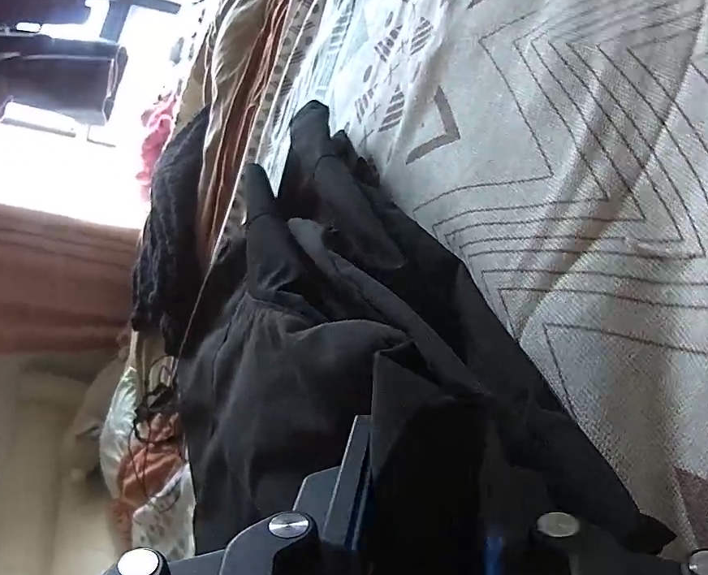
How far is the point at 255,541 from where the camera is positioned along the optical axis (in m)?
0.076

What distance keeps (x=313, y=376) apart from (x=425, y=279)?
56mm

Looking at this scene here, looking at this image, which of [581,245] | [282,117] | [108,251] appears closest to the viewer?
[581,245]

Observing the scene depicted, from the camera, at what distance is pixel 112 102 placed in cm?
178.9

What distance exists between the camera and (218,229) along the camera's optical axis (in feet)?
2.984

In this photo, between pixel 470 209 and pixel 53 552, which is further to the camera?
pixel 53 552

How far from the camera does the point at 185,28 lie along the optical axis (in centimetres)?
180.8

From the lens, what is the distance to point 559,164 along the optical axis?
5.95 inches

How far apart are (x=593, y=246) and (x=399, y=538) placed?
95 mm

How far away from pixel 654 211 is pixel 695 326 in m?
0.034

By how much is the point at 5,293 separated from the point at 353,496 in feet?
6.463

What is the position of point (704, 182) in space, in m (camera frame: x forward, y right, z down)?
(0.100, 0.085, -0.027)

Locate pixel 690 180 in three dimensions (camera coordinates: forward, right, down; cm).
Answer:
(10.4, 8.4, -2.8)

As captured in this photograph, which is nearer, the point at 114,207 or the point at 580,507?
the point at 580,507

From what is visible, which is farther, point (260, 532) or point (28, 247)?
point (28, 247)

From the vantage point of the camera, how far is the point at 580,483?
4.12 inches

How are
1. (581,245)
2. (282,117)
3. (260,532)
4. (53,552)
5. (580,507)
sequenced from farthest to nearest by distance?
(53,552)
(282,117)
(581,245)
(580,507)
(260,532)

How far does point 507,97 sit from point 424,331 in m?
0.106

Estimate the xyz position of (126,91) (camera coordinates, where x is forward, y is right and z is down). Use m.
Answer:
(1.986, -1.053, -0.878)

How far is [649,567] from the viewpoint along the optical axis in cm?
6.4

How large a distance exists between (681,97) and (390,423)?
0.378 feet

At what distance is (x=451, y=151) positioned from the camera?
8.39 inches

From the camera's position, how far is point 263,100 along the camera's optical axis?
712mm
